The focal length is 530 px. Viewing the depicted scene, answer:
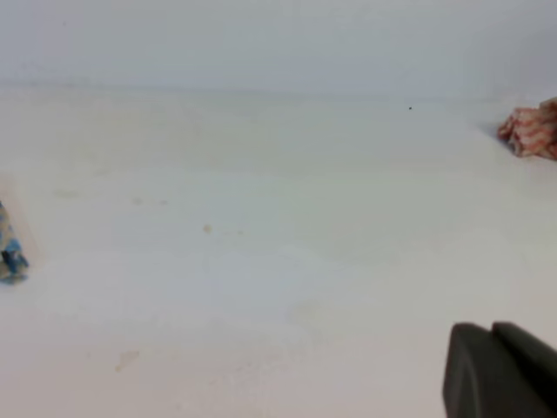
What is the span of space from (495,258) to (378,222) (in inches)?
3.31

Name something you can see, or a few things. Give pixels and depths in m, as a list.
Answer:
- crumpled reddish striped cloth [531, 131]: 0.456 m

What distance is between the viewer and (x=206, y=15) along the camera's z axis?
0.514 metres

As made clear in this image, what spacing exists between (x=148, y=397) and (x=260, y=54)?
0.377 m

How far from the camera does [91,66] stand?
0.543 meters

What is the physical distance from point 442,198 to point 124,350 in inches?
10.63

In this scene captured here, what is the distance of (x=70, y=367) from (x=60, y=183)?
0.594 ft

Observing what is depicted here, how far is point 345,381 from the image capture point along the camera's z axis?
0.939 ft

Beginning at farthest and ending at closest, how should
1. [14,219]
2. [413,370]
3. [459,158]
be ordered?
[459,158] → [14,219] → [413,370]

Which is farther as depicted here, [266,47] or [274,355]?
[266,47]

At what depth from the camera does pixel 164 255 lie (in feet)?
1.181

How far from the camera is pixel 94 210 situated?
1.292 ft

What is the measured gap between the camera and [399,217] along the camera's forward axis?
40.5cm

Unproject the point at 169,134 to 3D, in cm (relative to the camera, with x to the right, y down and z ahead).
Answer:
(-9.3, -8.4, 49.4)

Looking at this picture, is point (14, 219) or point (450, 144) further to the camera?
point (450, 144)

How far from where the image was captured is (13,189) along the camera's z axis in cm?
40.6

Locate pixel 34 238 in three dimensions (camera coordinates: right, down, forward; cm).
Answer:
(-16.0, 0.9, 36.3)

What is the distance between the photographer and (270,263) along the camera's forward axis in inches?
14.15
